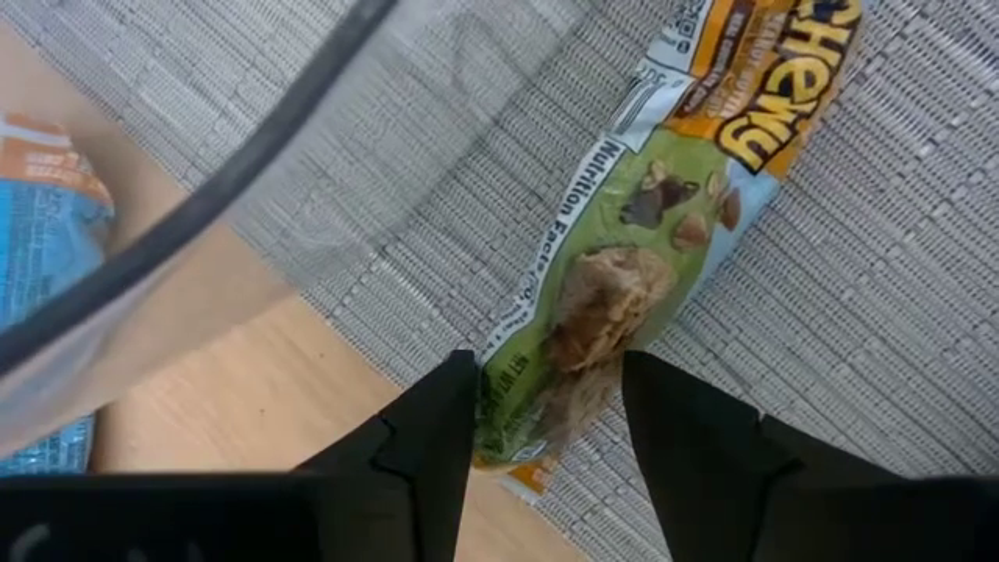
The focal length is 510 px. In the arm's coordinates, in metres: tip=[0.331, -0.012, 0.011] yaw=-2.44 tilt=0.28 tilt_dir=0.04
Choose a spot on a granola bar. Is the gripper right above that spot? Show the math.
Granola bar: pixel (625, 266)
Spot straight below the gripper: (552, 368)
Offset right in the image ≈ 0.014 m
Offset up in the image ≈ 0.025 m
Image right, in the arm's axes = (cos(yaw), sin(yaw)) = (cos(-2.44), sin(-2.44)) = (-0.764, -0.645)
Image up, in the arm's axes = (-sin(yaw), cos(yaw)) = (0.645, -0.764)
Move = offset right * image right + offset up * image up = 0.014 * (-0.764, -0.645) + 0.025 * (0.645, -0.764) = (0.005, -0.028) m
Goal = tip + move = (0.331, -0.012) + (0.005, -0.028) = (0.336, -0.040) m
Length of the move = sqrt(0.005^2 + (-0.028)^2) = 0.028 m
Lined up (within 0.02 m)? 0.028 >= 0.02, so no
